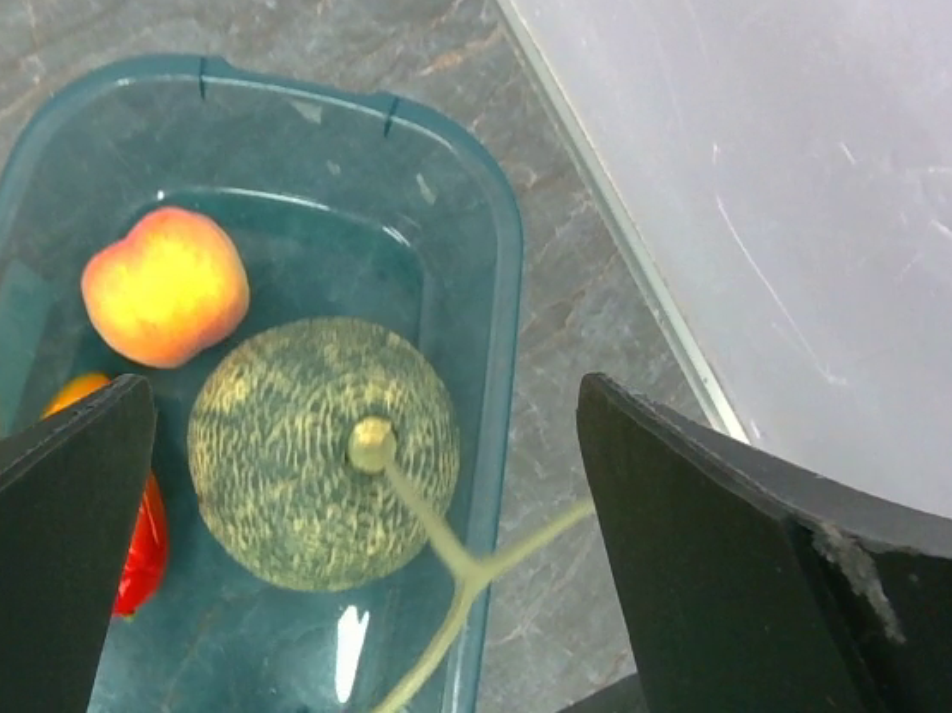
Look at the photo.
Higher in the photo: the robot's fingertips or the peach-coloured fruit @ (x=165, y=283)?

the peach-coloured fruit @ (x=165, y=283)

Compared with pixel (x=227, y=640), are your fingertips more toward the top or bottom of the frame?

top

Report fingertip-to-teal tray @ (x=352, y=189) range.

29.9 centimeters

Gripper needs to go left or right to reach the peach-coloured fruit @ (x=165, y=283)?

left

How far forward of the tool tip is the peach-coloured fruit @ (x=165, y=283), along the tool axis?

14.5 centimeters

